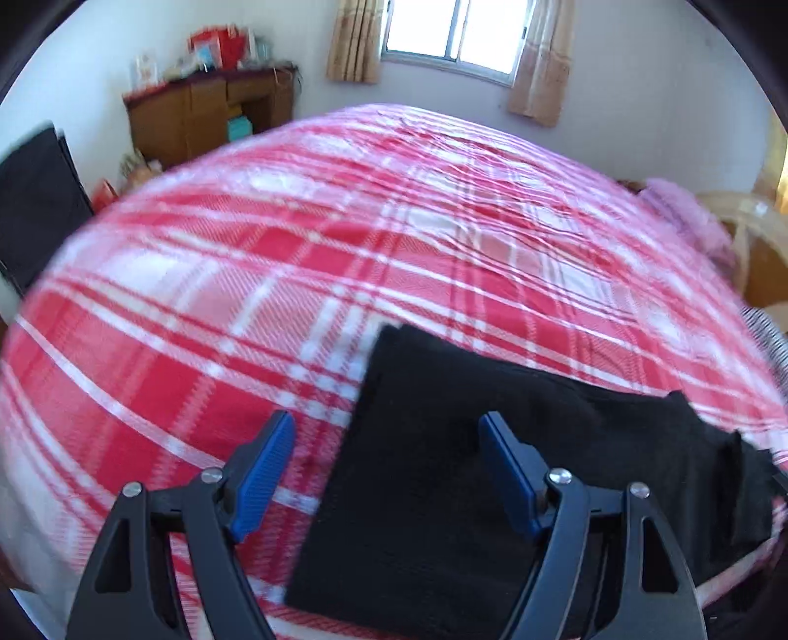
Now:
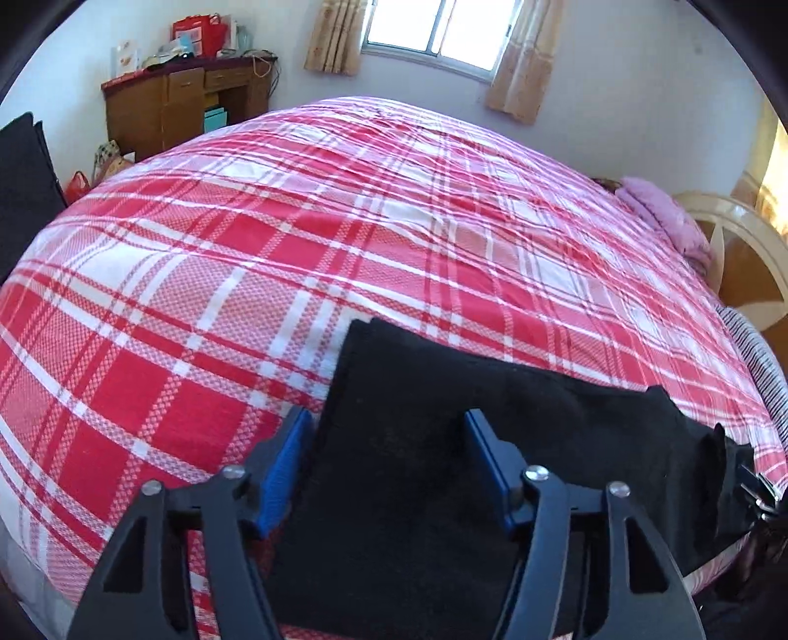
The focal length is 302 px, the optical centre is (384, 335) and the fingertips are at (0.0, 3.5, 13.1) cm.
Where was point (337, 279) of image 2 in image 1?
[364, 286]
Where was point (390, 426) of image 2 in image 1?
[413, 427]
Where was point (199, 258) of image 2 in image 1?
[231, 267]
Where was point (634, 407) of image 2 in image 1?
[652, 413]
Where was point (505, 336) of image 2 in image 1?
[528, 341]
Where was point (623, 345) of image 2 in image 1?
[645, 350]
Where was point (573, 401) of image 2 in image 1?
[589, 409]
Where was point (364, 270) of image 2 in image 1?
[391, 277]
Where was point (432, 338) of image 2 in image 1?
[457, 344]
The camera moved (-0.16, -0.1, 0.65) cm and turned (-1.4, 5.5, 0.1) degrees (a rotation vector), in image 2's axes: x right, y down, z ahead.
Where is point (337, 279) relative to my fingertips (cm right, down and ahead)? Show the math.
In image 1: (364, 286)
Lens distortion: small
Corrected for the turn = (364, 286) rotated by (1.4, -5.5, -0.1) degrees = (334, 278)
Parallax in x = 334 - 337 = -3 px, too small to triangulate
Depth ≈ 16.6 cm
Right of the camera ≈ -2.7 cm
Down from the camera ≈ -3.2 cm
Offset = (right, down, depth) - fingertips = (-2.7, -3.2, 16.6) - (0.0, 3.5, 13.1) = (-2.7, -6.7, 3.5) cm
Between the fingers? no
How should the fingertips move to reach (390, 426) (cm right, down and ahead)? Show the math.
In image 1: (413, 427)
Lens distortion: small
Corrected for the turn = (413, 427) rotated by (1.4, -5.5, -0.1) degrees = (384, 419)
Parallax in y = 419 - 426 = -7 px, too small to triangulate
Depth ≈ 10.8 cm
Right of the camera = (x - centre x) * depth / focal length = (390 - 384) * 10.8 / 302 = 0.2 cm
Down from the camera = (y - centre y) * depth / focal length = (426 - 335) * 10.8 / 302 = 3.3 cm
Offset = (right, down, depth) - fingertips = (0.2, 3.3, 10.8) - (0.0, 3.5, 13.1) = (0.2, -0.2, -2.3) cm
Between the fingers? yes
